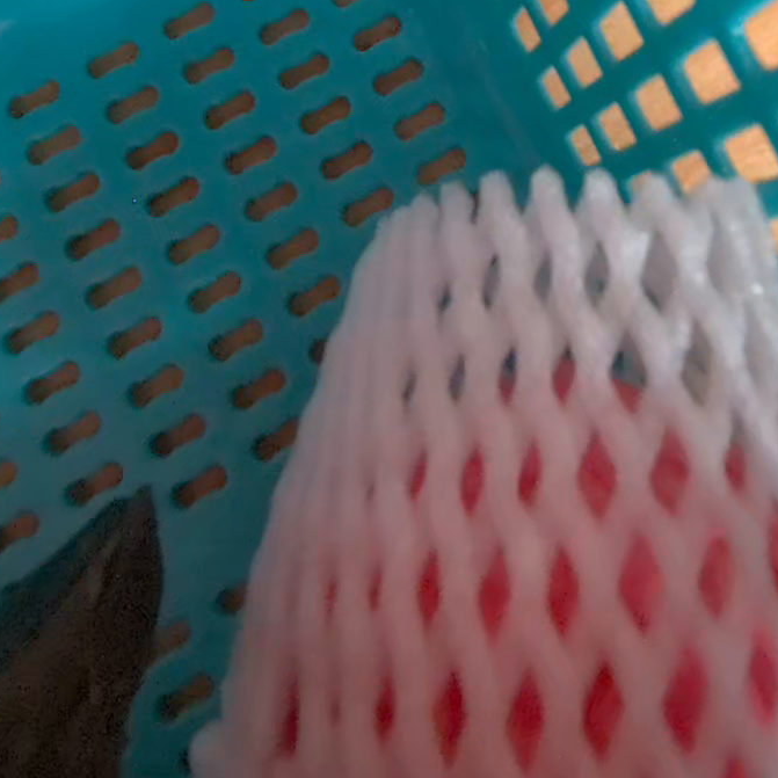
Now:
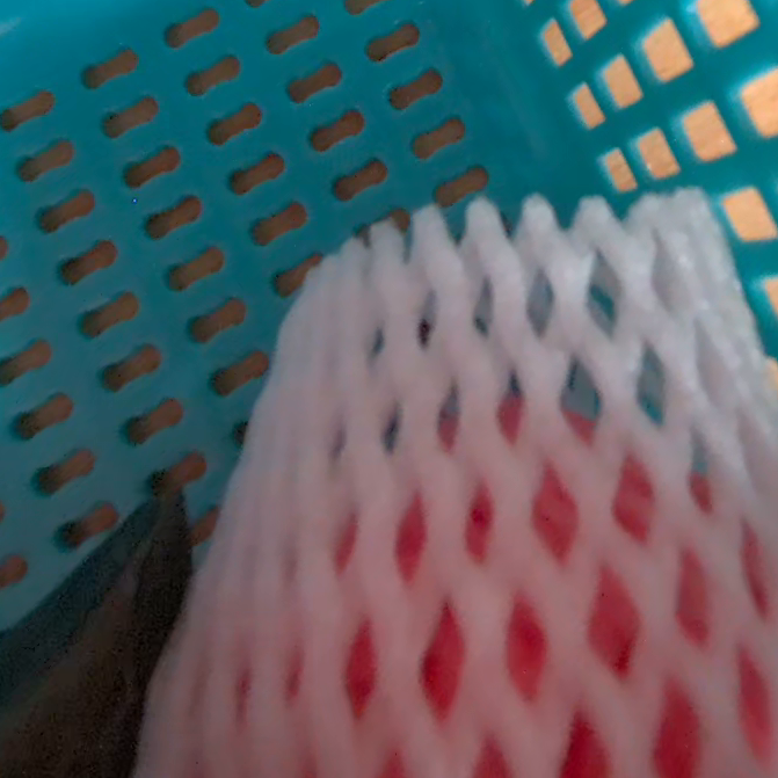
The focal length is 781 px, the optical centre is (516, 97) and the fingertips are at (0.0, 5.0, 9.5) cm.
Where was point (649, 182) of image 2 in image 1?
[613, 155]
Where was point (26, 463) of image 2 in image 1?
[37, 426]
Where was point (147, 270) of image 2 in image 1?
[149, 246]
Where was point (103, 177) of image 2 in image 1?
[108, 160]
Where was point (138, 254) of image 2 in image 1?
[140, 231]
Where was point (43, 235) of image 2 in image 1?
[51, 214]
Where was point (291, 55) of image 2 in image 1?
[282, 45]
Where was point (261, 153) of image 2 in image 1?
[255, 136]
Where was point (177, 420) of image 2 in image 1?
[178, 384]
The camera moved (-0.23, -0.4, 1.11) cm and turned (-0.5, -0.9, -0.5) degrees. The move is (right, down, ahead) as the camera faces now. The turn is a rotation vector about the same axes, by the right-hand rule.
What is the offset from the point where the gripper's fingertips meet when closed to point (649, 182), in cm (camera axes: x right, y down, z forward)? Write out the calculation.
In image 1: (613, 155)
Lens distortion: small
Without the rotation = (613, 155) rotated by (0.5, 0.9, 0.5) degrees = (625, 149)
Disparity in y = 149 - 182 = -33 px
Pixels from centre = 149 - 97 = 52 px
Depth = (focal length · move down - pixels from centre · move ahead) / disparity = (781 · (-0.4) - 52 · 1.11) / (-33) = (-312.4 - 57.72) / (-33) = -370.12 / (-33) = 11.2 cm
Right of the camera = (x - centre x) · depth / focal length = (649 - 516) · 11.2 / 781 = 1.9 cm
Down from the camera = (y - centre y) · depth / focal length = (182 - 97) · 11.2 / 781 = 1.2 cm
From the fingertips = (right, down, depth) - fingertips = (1.9, 1.2, 11.2) - (0.0, 5.0, 9.5) = (1.9, -3.8, 1.7) cm
Between the fingers? no
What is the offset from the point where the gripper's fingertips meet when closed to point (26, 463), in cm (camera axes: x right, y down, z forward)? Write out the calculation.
In image 1: (37, 426)
Lens distortion: small
Without the rotation = (37, 426) rotated by (0.5, 0.9, 0.5) degrees = (53, 411)
Disparity in y = 411 - 463 = -52 px
Pixels from centre = 411 - 97 = 314 px
Depth = (focal length · move down - pixels from centre · move ahead) / disparity = (781 · (-0.4) - 314 · 1.11) / (-52) = (-312.4 - 348.54) / (-52) = -660.94 / (-52) = 12.7 cm
Right of the camera ≈ -8.0 cm
Down from the camera ≈ 5.6 cm
From the fingertips = (right, down, depth) - fingertips = (-8.0, 5.6, 12.7) - (0.0, 5.0, 9.5) = (-8.0, 0.6, 3.2) cm
Between the fingers? no
